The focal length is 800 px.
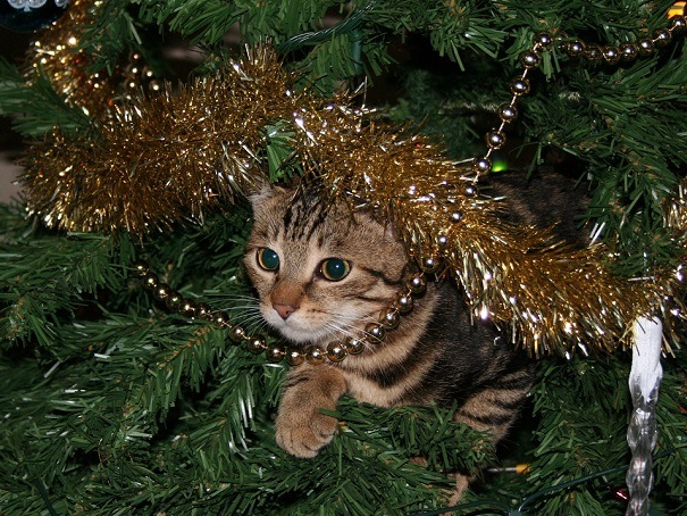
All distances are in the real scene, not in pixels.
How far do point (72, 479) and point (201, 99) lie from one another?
0.38 meters

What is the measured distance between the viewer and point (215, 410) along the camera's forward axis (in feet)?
2.41

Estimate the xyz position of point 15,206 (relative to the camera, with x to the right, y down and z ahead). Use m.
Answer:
(-0.43, -0.07, 1.03)

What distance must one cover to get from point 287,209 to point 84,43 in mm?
261

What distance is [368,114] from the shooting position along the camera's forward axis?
2.11 ft

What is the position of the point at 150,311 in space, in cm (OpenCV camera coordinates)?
(-20, 6, 83)

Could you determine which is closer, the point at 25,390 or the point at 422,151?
the point at 422,151

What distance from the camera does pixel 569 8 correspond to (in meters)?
0.64

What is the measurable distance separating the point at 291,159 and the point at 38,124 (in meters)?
0.34

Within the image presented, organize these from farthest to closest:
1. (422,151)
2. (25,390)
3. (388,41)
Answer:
(25,390), (388,41), (422,151)

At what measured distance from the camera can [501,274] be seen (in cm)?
61

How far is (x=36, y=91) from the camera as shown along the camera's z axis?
85 cm

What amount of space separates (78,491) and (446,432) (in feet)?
1.06

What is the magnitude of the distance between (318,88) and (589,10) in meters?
0.23

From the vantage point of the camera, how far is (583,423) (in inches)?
29.5

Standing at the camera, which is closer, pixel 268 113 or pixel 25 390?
pixel 268 113

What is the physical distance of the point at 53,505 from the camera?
70cm

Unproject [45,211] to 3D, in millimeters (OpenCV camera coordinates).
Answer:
(-297, -46, 787)

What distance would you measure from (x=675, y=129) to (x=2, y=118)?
3.42ft

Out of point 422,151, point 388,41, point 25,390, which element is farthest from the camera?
point 25,390

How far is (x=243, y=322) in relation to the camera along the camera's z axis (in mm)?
804

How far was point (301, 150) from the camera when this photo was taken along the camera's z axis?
624 mm

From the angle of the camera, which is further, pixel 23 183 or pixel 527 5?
pixel 23 183
